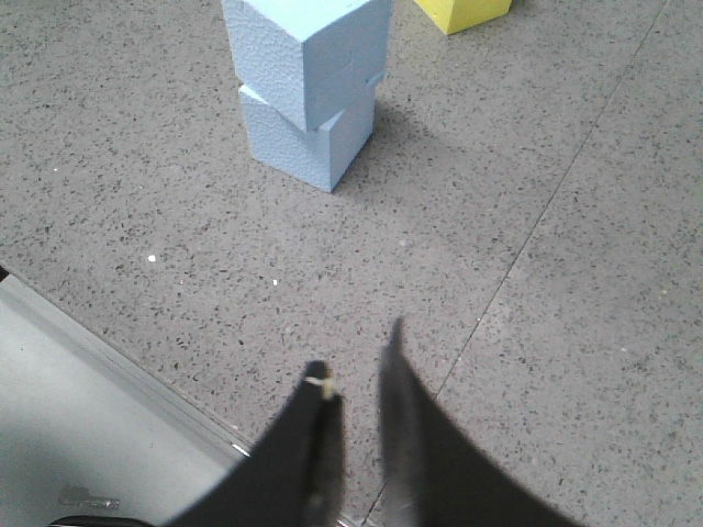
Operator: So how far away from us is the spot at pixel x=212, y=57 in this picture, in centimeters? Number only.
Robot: 40.2
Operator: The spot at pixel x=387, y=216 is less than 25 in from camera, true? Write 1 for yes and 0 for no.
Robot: 1
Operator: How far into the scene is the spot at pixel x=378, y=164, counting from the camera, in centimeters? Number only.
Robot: 35.7
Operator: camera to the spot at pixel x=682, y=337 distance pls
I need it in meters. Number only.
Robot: 0.303
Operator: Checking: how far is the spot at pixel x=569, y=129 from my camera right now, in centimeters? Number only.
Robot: 37.8
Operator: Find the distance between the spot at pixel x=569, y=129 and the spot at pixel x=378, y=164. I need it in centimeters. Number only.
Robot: 13.8
